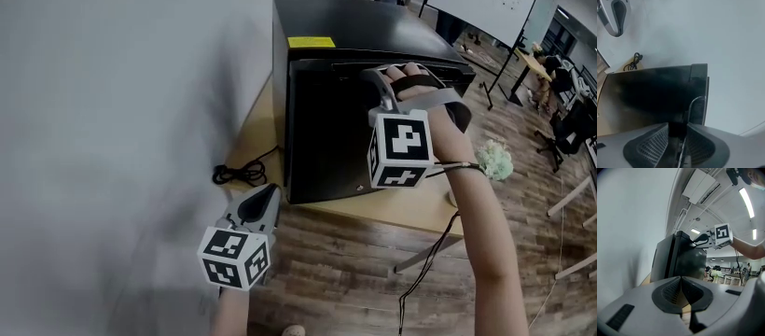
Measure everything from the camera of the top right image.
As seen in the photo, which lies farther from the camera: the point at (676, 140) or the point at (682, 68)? point at (682, 68)
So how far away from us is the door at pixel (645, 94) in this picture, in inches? 5.6
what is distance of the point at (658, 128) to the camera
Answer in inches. 3.5
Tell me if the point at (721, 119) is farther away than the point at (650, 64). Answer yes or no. yes
